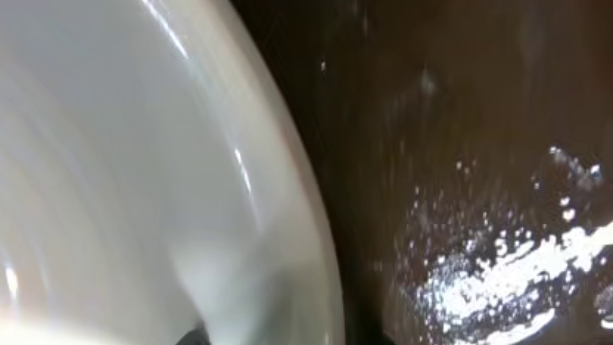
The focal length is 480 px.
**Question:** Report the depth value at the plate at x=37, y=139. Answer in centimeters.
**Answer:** ~8.1 centimeters

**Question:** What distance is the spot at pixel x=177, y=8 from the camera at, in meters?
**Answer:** ~0.071 meters

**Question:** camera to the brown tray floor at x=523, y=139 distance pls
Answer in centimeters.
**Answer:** ~7.8 centimeters

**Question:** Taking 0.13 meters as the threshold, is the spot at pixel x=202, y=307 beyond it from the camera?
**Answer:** nope

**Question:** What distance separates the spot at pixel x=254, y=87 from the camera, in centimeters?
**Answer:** ~7.5 centimeters

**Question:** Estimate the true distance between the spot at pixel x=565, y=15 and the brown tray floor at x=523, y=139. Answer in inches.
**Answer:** ~0.8 inches

